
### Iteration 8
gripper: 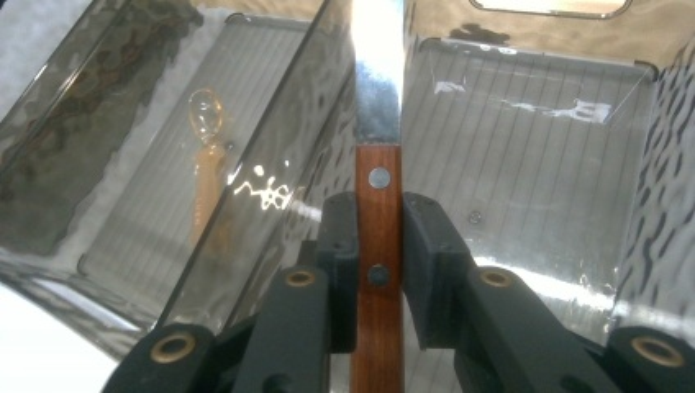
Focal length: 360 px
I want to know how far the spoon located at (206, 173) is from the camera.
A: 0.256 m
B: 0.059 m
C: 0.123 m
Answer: A: 0.256 m
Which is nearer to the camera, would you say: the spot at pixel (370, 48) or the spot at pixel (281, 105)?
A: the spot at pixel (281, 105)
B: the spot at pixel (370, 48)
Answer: B: the spot at pixel (370, 48)
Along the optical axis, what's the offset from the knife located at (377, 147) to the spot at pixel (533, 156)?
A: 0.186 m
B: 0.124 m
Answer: B: 0.124 m
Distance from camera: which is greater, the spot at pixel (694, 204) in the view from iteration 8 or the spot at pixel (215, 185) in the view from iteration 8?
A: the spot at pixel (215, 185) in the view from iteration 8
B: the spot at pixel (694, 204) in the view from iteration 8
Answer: A: the spot at pixel (215, 185) in the view from iteration 8

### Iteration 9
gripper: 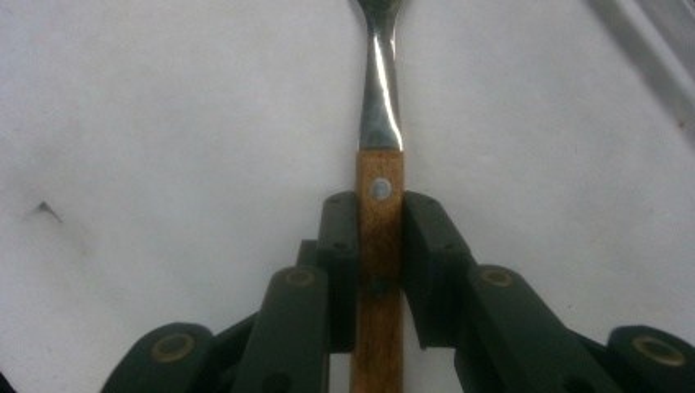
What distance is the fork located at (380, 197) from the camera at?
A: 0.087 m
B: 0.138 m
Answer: A: 0.087 m
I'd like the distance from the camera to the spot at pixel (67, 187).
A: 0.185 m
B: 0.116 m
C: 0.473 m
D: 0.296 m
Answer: B: 0.116 m
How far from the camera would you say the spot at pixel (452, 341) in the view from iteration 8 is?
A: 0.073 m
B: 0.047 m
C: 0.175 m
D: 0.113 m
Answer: A: 0.073 m
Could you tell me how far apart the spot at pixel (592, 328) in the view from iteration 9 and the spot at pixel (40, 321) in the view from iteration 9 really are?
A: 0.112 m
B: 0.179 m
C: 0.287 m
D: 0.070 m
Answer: B: 0.179 m
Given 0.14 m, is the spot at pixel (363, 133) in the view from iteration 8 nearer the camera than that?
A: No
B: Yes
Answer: B: Yes
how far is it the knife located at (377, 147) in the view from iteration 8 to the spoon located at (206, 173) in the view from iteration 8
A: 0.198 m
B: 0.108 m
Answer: A: 0.198 m
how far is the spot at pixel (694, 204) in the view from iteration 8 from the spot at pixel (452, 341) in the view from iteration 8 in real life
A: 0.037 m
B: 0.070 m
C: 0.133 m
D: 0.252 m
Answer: C: 0.133 m
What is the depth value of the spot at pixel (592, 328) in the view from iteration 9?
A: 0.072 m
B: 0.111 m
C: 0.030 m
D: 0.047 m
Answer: B: 0.111 m
